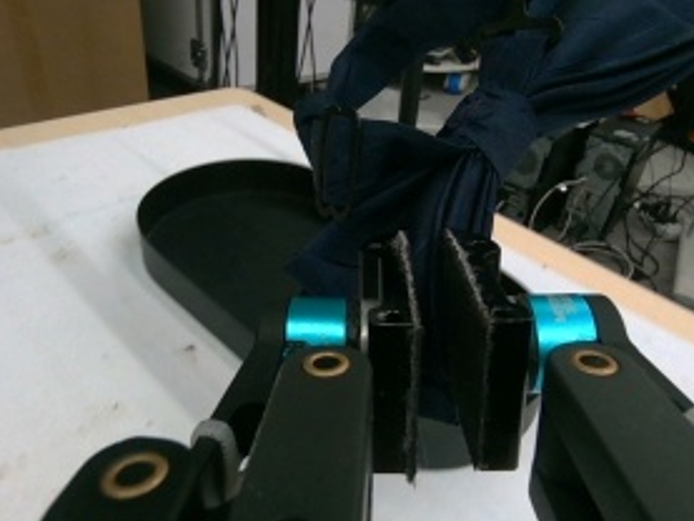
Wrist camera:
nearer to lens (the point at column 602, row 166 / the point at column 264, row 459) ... The point at column 264, row 459
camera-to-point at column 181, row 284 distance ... 32.1 cm
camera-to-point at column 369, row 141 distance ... 8.7 cm
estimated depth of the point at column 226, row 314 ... 29.2 cm
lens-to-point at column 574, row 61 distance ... 9.1 cm
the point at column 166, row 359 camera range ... 30.0 cm
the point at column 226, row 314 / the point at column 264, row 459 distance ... 24.6 cm
